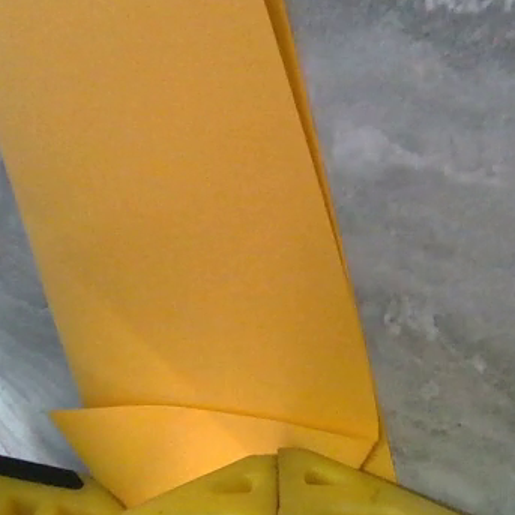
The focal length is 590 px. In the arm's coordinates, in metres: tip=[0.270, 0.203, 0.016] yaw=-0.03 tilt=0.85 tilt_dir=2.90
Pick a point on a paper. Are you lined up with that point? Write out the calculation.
Paper: pixel (125, 23)
Spot straight below the gripper: (291, 475)
Error right in the picture ≈ -0.031 m
Error up in the picture ≈ 0.071 m
Picture right, in the arm's axes = (cos(yaw), sin(yaw)) = (cos(-0.03), sin(-0.03)) = (1.000, -0.030)
Picture up, in the arm's axes = (-sin(yaw), cos(yaw)) = (0.030, 1.000)
Move = error right × picture right + error up × picture up = -0.031 × (1.000, -0.030) + 0.071 × (0.030, 1.000) = (-0.029, 0.072) m
New position = tip + move = (0.270, 0.203) + (-0.029, 0.072) = (0.241, 0.275) m
Distance to move = √((-0.029)² + 0.072²) = 0.078 m
Lined up (within 0.02 m)? 0.078 ≥ 0.02, so no
